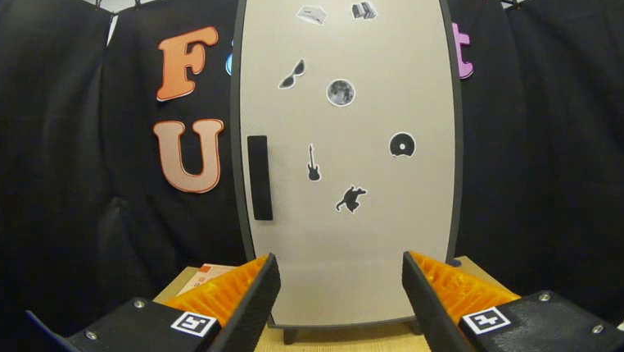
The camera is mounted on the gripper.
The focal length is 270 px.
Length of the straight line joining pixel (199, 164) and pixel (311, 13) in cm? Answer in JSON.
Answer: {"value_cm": 78.5}
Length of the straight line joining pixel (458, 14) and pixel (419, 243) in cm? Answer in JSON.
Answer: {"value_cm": 112.6}
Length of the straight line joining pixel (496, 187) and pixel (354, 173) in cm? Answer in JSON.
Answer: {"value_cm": 96.0}
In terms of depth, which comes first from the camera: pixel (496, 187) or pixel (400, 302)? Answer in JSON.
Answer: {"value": "pixel (400, 302)"}
